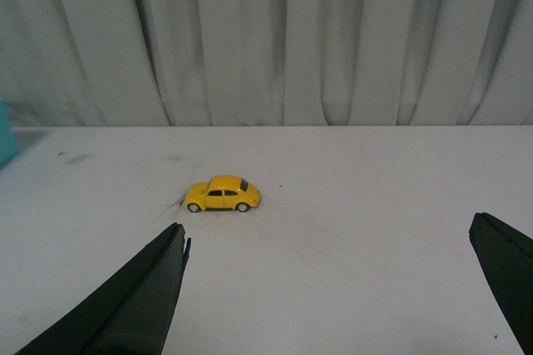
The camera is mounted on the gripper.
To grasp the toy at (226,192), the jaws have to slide left.
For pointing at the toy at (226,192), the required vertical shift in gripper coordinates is down.
